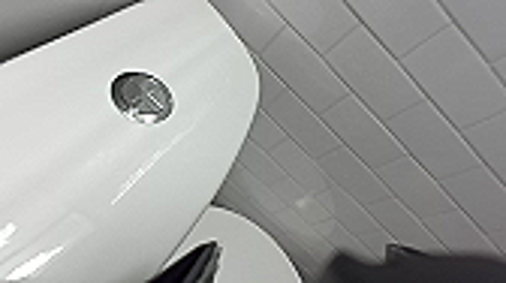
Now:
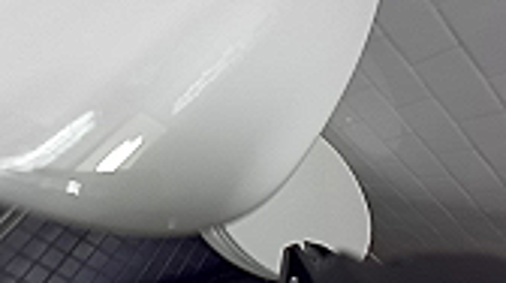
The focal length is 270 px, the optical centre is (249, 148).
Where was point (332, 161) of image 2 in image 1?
[268, 247]
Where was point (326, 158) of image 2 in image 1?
[262, 245]
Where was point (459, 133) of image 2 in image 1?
[369, 217]
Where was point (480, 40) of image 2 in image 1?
[358, 144]
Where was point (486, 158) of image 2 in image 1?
[397, 238]
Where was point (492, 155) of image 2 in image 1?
[400, 235]
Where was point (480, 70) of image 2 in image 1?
[366, 166]
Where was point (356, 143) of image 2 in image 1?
[289, 228]
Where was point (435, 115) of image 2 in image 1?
[346, 202]
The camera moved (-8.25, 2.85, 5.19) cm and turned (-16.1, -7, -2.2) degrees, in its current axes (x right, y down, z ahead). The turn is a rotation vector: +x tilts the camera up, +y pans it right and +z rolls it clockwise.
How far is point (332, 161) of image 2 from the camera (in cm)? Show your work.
Same point in image 1: (268, 247)
Lens distortion: small
Corrected for the turn = (268, 247) rotated by (16.1, 7, 2.2) degrees = (297, 169)
Shift in x = 297 − 332 = -35 px
Pixels from centre = 297 − 249 = 48 px
Depth = (focal length × move right − pixels from centre × move ahead) / shift = (270 × (-8.25) − 48 × 5.19) / (-35) = (-2227.5 − 249.12) / (-35) = -2476.62 / (-35) = 70.8 cm
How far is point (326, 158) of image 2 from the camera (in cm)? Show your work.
Same point in image 1: (262, 245)
Lens distortion: small
Corrected for the turn = (262, 245) rotated by (16.1, 7, 2.2) degrees = (292, 167)
Shift in x = 292 − 326 = -34 px
Pixels from centre = 292 − 249 = 43 px
Depth = (focal length × move right − pixels from centre × move ahead) / shift = (270 × (-8.25) − 43 × 5.19) / (-34) = (-2227.5 − 223.17) / (-34) = -2450.67 / (-34) = 72.1 cm
